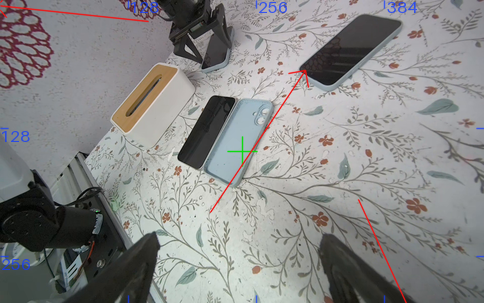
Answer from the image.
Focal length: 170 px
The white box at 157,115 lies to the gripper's left.
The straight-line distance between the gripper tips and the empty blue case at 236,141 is 8 inches.
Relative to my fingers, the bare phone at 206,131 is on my left.
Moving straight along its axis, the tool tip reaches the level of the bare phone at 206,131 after 10 inches.
